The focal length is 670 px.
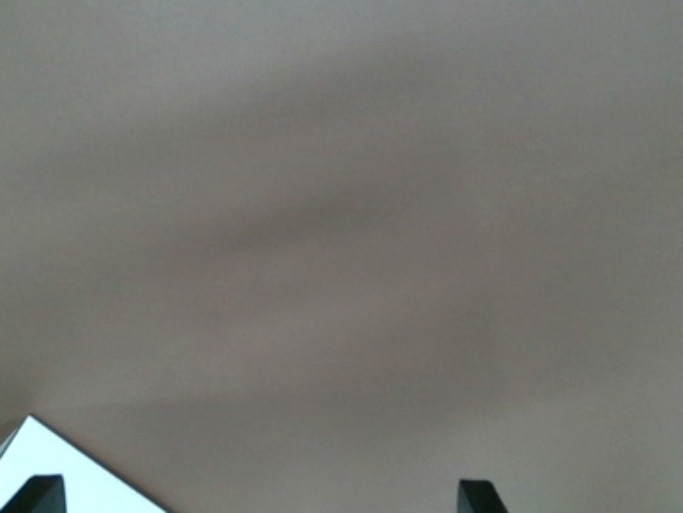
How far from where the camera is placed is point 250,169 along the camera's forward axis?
48.3cm

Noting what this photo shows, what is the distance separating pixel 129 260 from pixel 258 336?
11.7 cm

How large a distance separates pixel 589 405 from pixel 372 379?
0.192 metres

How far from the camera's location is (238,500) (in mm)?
589

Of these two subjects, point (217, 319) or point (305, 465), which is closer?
point (217, 319)

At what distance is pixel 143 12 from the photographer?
0.439m

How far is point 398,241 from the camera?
1.683 ft

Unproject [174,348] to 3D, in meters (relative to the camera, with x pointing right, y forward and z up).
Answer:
(-0.134, 0.530, -0.074)

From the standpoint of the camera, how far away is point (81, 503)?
1.686 ft

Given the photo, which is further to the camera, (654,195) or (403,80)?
(654,195)

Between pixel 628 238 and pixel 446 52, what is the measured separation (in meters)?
0.208

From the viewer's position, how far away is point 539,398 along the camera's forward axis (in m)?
0.576

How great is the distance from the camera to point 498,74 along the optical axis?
0.475 m

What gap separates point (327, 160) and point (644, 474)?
41.3cm

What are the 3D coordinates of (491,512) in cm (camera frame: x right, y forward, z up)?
(2.9, 13.2, -5.0)

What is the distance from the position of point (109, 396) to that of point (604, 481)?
0.447 m

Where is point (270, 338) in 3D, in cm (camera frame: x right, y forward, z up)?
(-5.7, 53.4, -6.6)

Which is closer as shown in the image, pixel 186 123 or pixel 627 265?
pixel 186 123

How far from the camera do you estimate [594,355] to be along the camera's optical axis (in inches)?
22.23

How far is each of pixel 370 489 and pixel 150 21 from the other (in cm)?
42.7

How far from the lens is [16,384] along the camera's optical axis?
1.736 feet

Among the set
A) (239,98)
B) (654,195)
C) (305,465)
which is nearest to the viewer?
(239,98)

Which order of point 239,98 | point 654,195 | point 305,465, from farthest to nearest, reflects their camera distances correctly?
point 305,465
point 654,195
point 239,98
